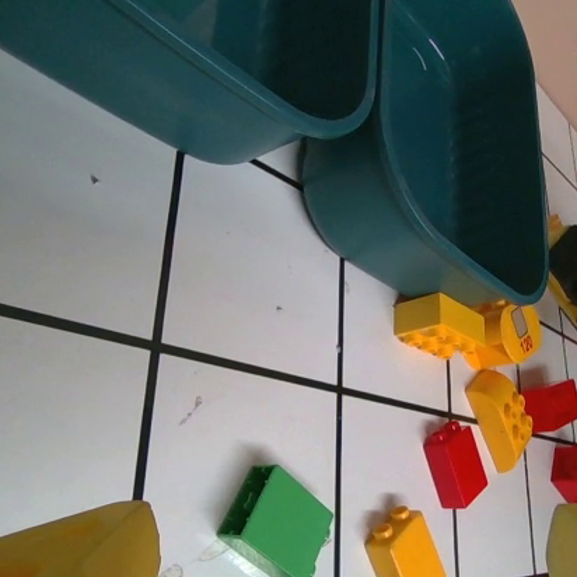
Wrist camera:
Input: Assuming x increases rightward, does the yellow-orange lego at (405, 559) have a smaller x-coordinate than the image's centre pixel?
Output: No
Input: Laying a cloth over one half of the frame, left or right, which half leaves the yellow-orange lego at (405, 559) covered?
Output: Right
